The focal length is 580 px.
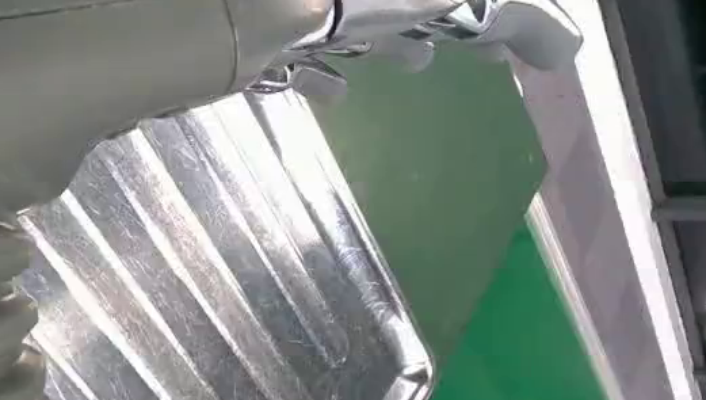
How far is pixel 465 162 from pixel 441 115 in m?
0.055

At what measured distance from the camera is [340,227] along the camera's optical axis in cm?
33.7

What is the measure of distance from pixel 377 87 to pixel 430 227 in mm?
130

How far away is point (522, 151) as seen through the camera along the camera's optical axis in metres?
0.665

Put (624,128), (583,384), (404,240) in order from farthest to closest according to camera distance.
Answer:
(624,128)
(583,384)
(404,240)

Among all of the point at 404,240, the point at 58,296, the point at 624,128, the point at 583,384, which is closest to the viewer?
the point at 58,296

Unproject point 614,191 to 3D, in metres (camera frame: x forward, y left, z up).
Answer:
(2.400, -1.076, 0.032)

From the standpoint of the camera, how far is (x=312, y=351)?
0.318 meters

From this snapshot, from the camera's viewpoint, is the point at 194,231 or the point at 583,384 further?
the point at 583,384

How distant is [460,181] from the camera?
1.828 feet

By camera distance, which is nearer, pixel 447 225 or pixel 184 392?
pixel 184 392

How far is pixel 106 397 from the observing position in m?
0.230

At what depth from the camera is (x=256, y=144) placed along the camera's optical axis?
0.305 meters

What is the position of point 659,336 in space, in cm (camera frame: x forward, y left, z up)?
(252.8, -134.5, -60.2)

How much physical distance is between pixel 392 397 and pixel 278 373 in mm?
87

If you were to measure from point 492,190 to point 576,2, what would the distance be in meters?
1.904

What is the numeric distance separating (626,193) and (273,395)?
2388mm

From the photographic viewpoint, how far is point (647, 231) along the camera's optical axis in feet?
7.859

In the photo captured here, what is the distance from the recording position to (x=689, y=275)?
2.462m

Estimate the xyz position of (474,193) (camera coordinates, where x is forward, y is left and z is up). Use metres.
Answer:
(0.576, -0.120, 0.006)

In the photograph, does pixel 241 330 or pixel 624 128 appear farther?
pixel 624 128

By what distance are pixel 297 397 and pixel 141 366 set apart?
9.3cm

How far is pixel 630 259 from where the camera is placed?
2461 millimetres
